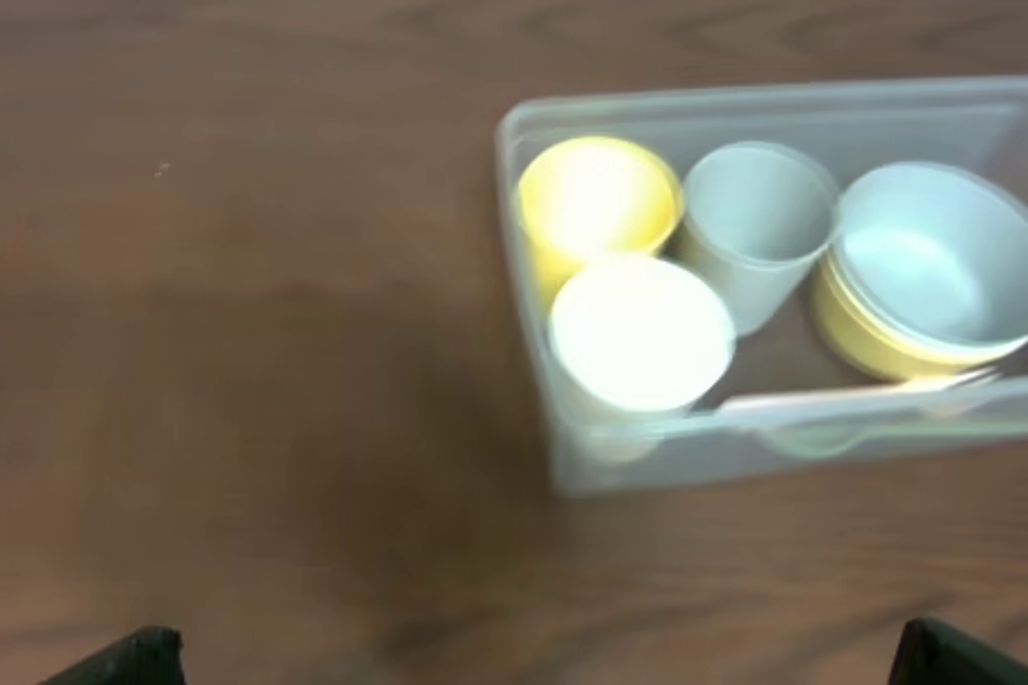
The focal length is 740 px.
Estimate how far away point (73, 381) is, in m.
0.39
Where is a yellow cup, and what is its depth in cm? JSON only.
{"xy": [597, 185], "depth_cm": 38.3}
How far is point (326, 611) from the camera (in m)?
0.34
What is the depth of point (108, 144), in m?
0.47
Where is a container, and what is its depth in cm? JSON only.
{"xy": [794, 413], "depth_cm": 29.6}
